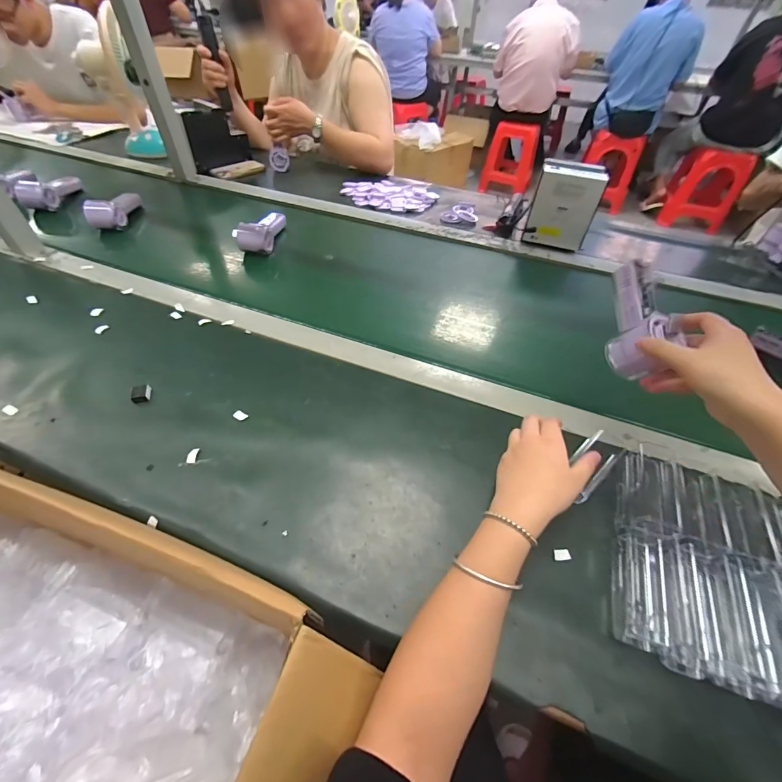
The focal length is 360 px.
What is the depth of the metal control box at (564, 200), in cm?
76.9
